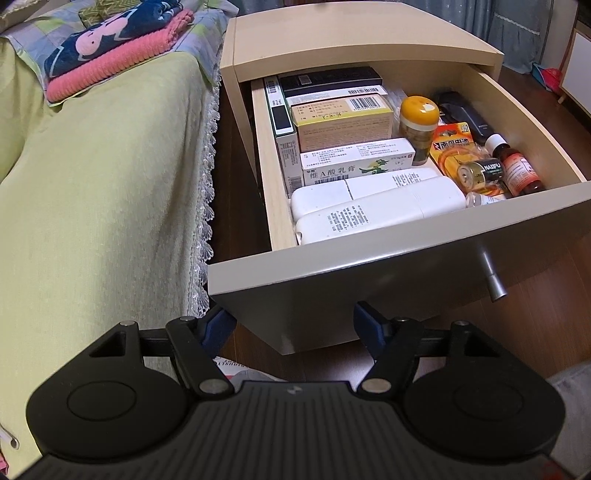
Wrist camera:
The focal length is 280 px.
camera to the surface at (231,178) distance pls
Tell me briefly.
The surface at (231,178) sits 79.3 cm from the camera.
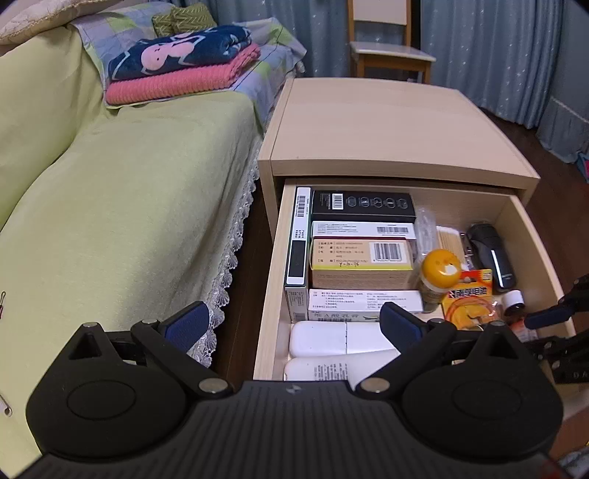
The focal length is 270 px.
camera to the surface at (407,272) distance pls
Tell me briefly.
The surface at (407,272) sits 26.0 cm from the camera.
